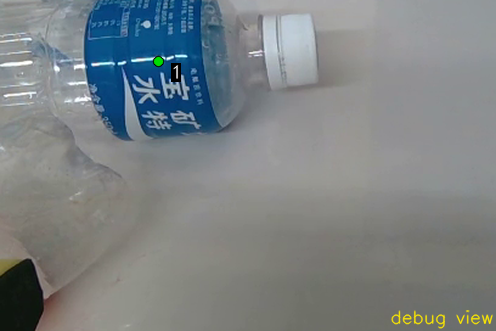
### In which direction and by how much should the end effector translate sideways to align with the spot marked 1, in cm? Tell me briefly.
Probably 4.2 centimetres left.

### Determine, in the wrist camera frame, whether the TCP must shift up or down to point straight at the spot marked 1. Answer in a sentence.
That's a move up.

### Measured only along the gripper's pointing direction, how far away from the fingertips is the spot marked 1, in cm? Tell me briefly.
Estimated 9.8 centimetres.

